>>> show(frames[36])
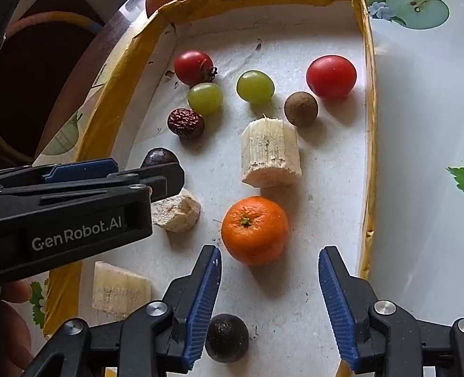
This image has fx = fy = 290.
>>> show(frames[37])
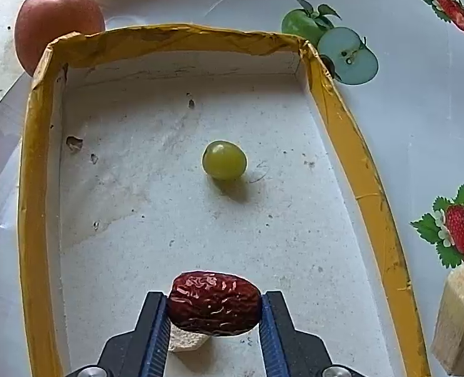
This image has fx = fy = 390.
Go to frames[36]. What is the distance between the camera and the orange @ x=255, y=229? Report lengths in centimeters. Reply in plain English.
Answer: Somewhere near 14.0 cm.
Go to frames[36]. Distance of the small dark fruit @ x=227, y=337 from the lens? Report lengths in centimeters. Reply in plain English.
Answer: 13.4 cm from the camera.
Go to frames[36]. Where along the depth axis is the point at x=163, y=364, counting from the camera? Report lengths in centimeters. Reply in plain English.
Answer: Around 6.8 cm.
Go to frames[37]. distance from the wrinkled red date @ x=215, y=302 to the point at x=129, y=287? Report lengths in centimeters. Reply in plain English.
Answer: Straight line: 10.7 cm.
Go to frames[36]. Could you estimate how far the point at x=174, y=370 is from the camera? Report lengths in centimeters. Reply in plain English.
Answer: 6.9 cm or so.
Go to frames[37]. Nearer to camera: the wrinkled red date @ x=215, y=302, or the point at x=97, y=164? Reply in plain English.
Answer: Should be the wrinkled red date @ x=215, y=302.
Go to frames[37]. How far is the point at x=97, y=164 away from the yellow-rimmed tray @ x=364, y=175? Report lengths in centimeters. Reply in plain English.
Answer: That's roughly 16.5 cm.
